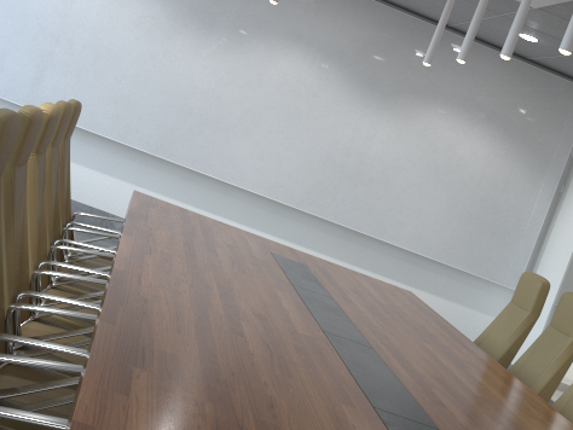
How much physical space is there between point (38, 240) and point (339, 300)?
1774mm

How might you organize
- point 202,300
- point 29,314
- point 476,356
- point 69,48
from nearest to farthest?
point 202,300, point 29,314, point 476,356, point 69,48

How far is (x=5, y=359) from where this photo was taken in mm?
3565

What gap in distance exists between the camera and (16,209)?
4.75m

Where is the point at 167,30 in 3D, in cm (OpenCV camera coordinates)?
(-128, -199, 1150)

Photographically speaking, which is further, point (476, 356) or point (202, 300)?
point (476, 356)

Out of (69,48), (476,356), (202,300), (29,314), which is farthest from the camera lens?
(69,48)

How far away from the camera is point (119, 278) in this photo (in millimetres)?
4463

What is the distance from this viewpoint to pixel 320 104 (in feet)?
38.7

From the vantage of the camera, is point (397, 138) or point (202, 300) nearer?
point (202, 300)

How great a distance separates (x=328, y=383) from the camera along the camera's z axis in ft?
13.1

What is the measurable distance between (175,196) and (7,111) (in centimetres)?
798

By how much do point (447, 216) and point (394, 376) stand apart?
7628 millimetres

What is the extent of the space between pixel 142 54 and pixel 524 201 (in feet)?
15.1

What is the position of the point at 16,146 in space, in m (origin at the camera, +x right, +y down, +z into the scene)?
(-1.15, -0.29, 4.62)

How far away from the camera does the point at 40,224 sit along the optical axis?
582 cm

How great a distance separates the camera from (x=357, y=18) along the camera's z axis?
38.5 feet

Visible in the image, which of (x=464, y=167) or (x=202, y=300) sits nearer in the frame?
(x=202, y=300)

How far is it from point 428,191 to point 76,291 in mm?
6516

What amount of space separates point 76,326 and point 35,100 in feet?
21.2

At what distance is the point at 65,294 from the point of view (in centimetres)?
595

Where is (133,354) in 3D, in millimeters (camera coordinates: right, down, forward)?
(-467, 425, 3345)

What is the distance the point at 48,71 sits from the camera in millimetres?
11415
